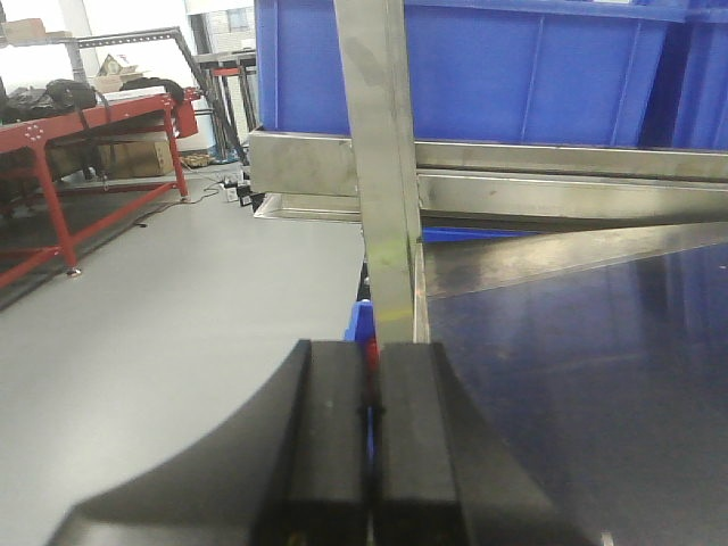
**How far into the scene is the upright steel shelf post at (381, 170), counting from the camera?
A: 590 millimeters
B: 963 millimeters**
A: 590 millimeters

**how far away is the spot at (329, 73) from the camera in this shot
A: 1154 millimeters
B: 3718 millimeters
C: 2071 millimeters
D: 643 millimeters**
D: 643 millimeters

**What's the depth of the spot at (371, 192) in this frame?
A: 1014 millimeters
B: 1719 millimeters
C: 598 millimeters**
C: 598 millimeters

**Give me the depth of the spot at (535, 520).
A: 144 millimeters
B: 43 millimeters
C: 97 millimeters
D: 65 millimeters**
D: 65 millimeters

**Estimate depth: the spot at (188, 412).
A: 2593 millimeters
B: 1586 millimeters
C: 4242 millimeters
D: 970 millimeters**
B: 1586 millimeters

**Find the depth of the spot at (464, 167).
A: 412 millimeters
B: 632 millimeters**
B: 632 millimeters

